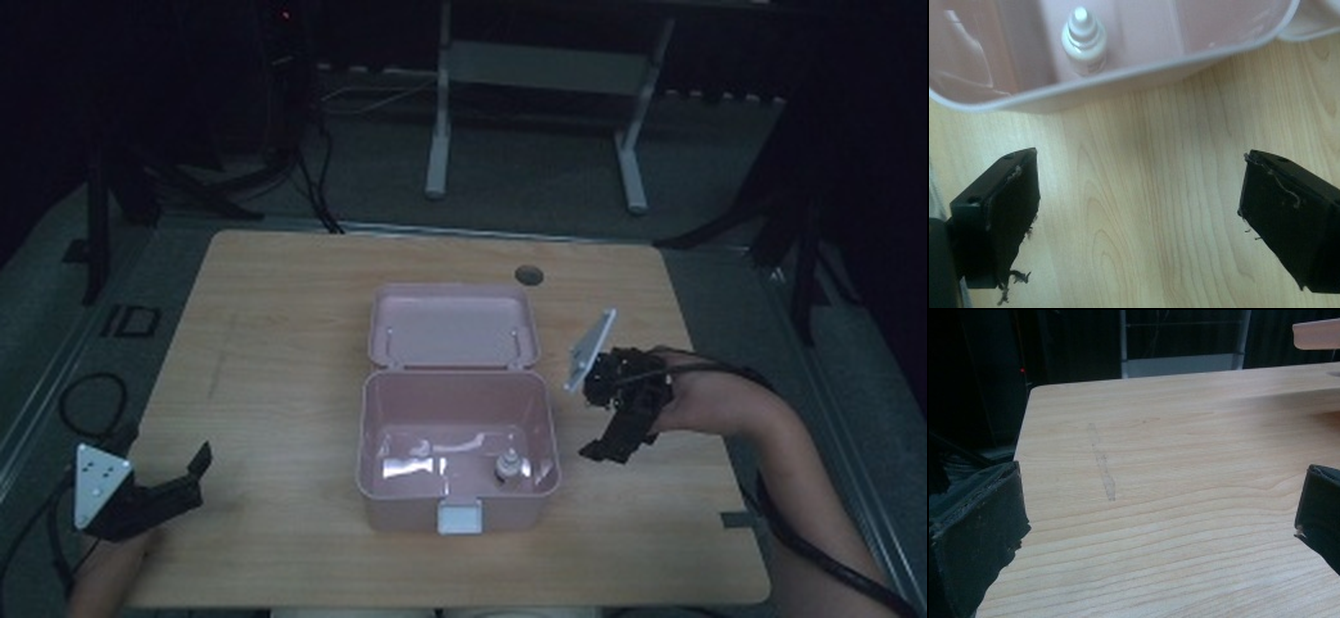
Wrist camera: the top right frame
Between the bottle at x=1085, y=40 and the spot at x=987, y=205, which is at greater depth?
bottle at x=1085, y=40

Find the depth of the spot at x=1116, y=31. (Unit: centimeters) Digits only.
22.7

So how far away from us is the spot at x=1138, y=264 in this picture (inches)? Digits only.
9.9

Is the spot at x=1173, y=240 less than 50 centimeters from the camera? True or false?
true

